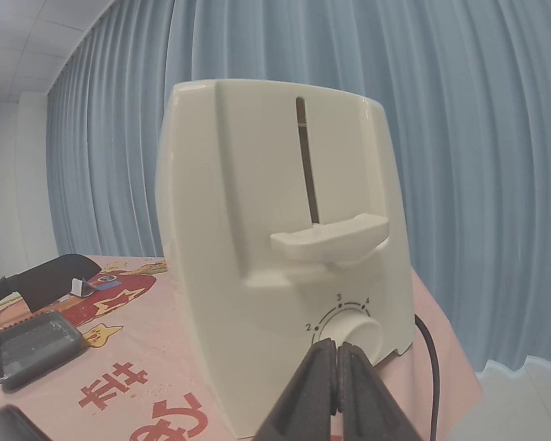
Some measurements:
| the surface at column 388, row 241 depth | 11.2 centimeters |
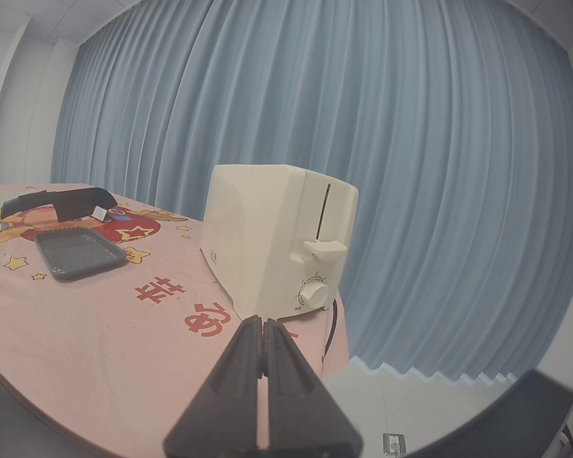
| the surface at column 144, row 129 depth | 111.2 centimeters |
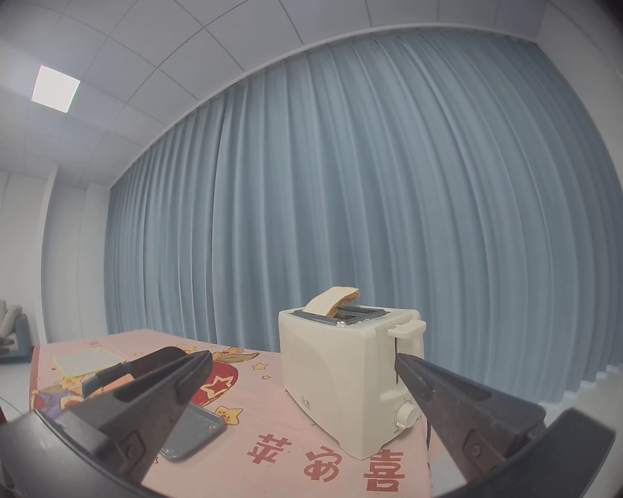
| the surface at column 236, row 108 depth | 142.7 centimeters |
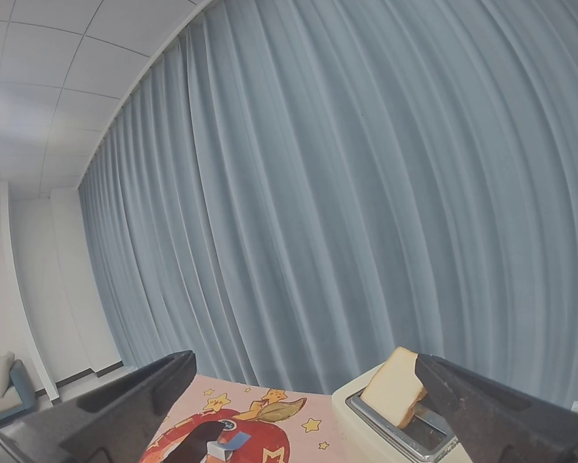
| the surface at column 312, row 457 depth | 29.4 centimeters |
